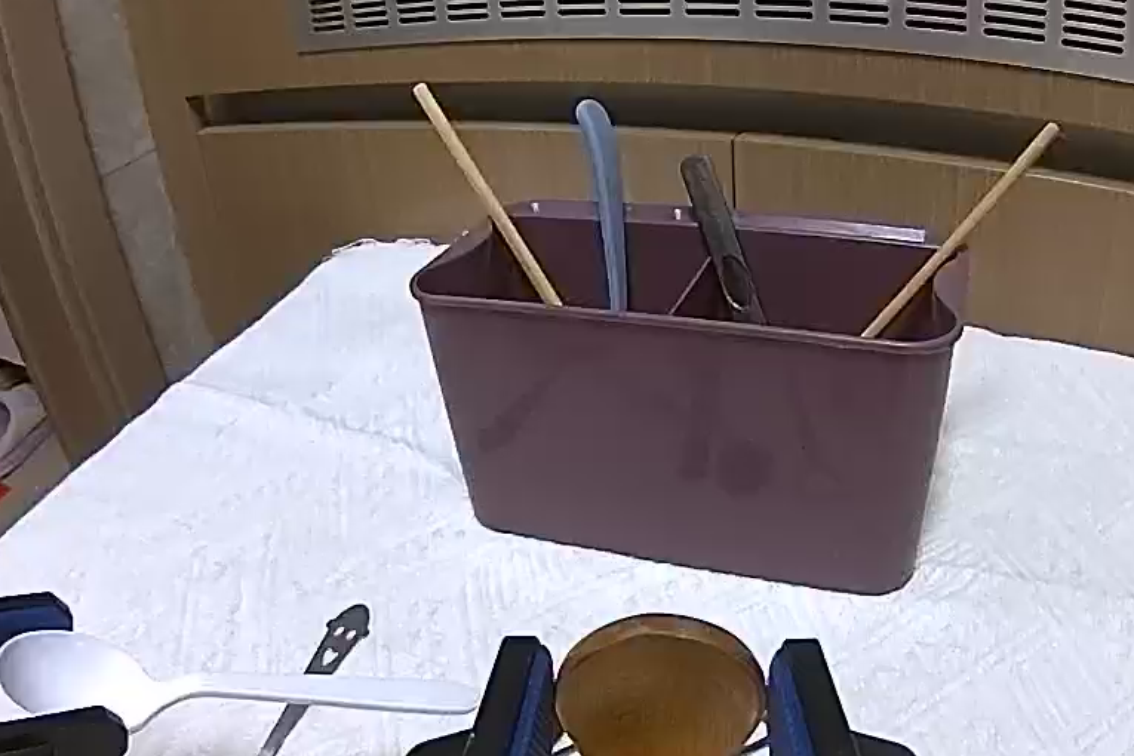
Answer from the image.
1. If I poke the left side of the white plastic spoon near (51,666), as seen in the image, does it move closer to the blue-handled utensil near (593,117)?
yes
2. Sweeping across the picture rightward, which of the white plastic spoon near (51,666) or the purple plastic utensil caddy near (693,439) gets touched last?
the purple plastic utensil caddy
